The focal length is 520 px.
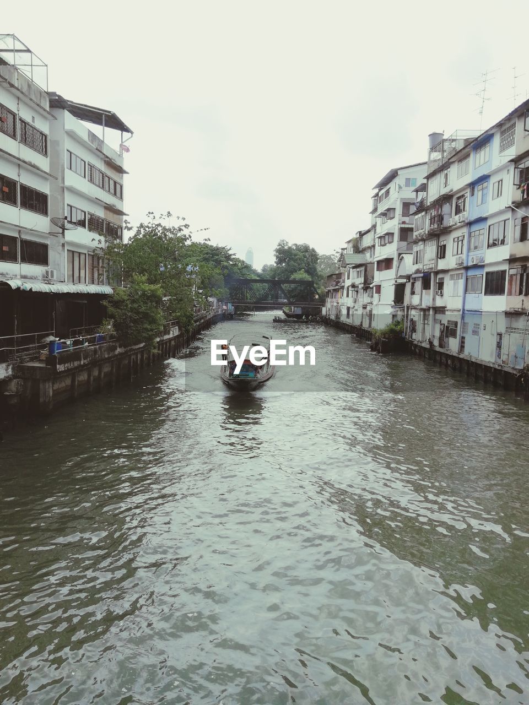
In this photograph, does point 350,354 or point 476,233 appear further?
point 350,354

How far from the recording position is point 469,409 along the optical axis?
26750 millimetres

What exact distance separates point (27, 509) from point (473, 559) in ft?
35.8

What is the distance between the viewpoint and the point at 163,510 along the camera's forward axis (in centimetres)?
1373

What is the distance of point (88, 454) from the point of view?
1800 cm

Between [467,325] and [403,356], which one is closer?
[467,325]

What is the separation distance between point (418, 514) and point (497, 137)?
1182 inches

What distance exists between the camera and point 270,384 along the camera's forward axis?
3366 cm

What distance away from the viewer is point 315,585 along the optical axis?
10.5 meters

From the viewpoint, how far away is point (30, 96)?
30.2 meters

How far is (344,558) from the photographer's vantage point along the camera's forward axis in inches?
454

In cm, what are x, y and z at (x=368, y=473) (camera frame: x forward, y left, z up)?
(1705, -341, -397)

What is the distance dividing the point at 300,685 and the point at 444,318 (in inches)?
1587

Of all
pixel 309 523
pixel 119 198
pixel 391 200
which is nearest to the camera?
pixel 309 523

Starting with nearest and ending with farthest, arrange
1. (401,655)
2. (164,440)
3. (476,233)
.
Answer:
(401,655) → (164,440) → (476,233)

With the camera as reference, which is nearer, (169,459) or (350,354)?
(169,459)

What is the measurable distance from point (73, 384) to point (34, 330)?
30.2 feet

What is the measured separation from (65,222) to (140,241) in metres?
7.39

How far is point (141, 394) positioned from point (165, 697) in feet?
72.0

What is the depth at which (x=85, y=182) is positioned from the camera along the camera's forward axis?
38.8 metres

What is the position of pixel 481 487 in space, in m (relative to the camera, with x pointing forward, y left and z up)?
(15.94, -6.64, -4.13)

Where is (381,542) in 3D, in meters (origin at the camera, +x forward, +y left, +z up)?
(12.30, -2.76, -4.47)

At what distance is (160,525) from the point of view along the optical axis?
12891mm
